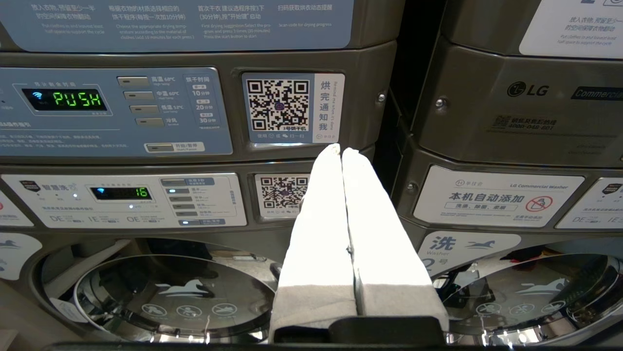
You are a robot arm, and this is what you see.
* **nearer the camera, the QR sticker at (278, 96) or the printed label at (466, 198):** The QR sticker.
